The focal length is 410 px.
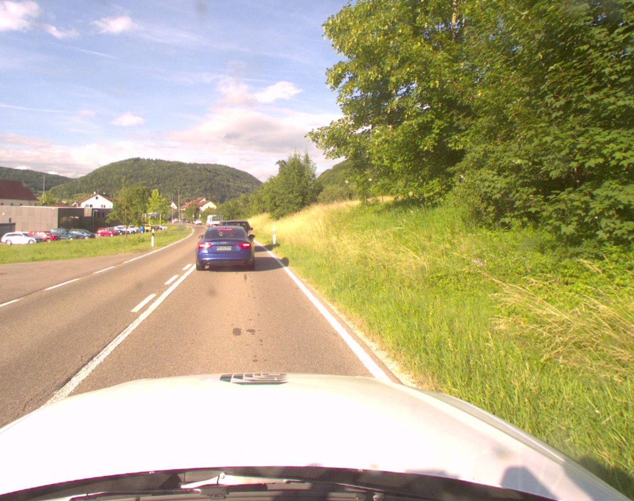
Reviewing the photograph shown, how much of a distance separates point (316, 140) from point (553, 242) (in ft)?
32.0

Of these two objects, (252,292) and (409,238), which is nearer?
(252,292)

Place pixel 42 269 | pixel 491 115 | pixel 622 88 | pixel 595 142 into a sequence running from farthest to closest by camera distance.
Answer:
pixel 42 269 > pixel 491 115 > pixel 622 88 > pixel 595 142

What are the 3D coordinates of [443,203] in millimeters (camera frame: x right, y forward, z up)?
(4158, 14831, 1631)

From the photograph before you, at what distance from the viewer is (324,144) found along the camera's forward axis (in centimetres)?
1751

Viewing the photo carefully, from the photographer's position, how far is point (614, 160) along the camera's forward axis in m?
7.09

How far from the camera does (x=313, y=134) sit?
1595cm

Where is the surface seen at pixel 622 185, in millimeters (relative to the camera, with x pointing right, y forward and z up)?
(4767, 7404, 1062)

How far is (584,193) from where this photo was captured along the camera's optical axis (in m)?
8.19

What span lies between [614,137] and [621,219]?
1.38 metres

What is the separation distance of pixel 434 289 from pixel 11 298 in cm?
839

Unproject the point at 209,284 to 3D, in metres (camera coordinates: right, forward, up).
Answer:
(-2.64, 9.60, -0.83)

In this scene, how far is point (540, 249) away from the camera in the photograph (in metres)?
9.06

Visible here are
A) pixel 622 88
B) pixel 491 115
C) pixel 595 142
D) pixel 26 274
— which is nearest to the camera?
pixel 595 142

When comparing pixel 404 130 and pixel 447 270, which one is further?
pixel 404 130

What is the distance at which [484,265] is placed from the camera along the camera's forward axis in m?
8.43

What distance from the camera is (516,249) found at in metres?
9.20

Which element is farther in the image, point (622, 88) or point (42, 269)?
point (42, 269)

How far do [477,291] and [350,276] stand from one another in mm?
2371

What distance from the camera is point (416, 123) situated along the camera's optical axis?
12.7 m

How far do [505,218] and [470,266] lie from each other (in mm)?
2646

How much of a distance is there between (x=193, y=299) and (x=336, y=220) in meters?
20.7

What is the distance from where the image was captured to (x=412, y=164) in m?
15.8
